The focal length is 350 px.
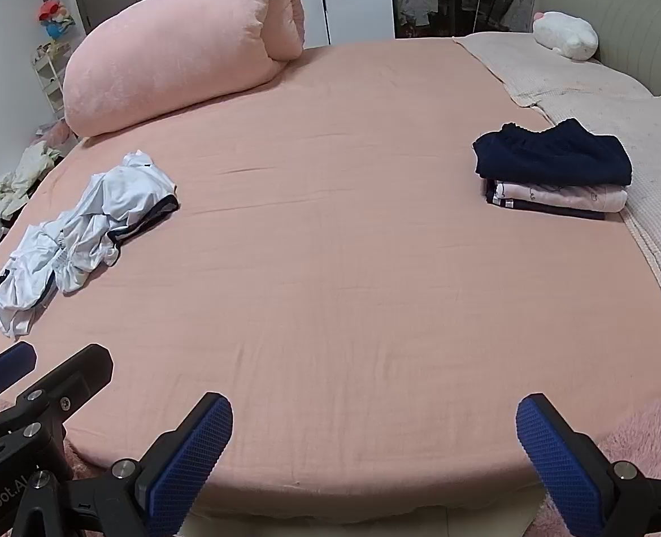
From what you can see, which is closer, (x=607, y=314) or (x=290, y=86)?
(x=607, y=314)

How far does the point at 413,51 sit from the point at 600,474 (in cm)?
116.2

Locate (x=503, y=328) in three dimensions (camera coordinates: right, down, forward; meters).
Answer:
(0.158, 0.053, 0.288)

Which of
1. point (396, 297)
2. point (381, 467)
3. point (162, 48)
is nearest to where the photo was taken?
point (381, 467)

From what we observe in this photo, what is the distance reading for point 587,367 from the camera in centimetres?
24.0

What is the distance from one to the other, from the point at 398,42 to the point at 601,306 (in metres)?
1.13

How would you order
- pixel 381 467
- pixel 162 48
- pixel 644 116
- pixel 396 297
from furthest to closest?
pixel 162 48 → pixel 644 116 → pixel 396 297 → pixel 381 467

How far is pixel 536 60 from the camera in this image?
0.69 metres

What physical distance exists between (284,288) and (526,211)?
0.31 m

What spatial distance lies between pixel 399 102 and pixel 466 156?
0.24m

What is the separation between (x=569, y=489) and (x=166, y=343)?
1.247 ft

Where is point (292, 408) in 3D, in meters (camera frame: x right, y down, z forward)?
(-0.034, 0.117, 0.279)

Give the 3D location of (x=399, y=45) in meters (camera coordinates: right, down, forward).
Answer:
(0.205, -0.763, 0.995)

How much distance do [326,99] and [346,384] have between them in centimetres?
62.6

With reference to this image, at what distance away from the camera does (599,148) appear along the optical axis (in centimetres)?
33.1

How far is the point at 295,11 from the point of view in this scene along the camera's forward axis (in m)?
0.85

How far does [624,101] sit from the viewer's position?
478mm

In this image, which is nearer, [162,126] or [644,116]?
[644,116]

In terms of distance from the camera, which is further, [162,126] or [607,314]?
[162,126]

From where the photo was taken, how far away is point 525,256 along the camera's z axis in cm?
33.7

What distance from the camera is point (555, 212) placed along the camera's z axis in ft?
1.21

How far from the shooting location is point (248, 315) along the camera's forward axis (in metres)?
0.35

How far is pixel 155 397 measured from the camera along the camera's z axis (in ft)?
1.01
